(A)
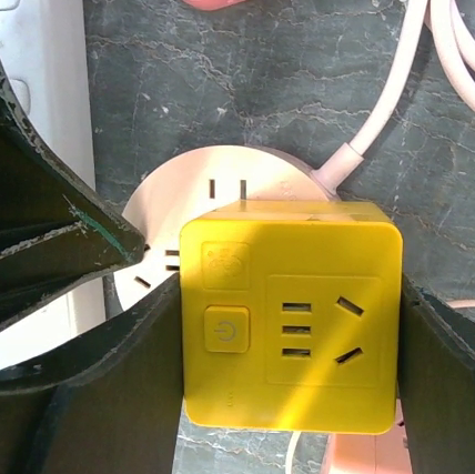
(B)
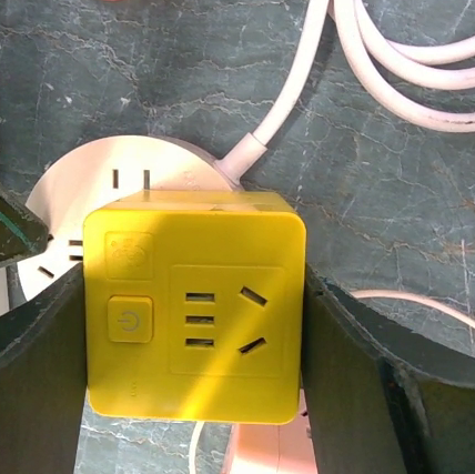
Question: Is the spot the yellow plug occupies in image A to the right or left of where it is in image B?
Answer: right

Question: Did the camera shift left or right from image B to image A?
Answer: left

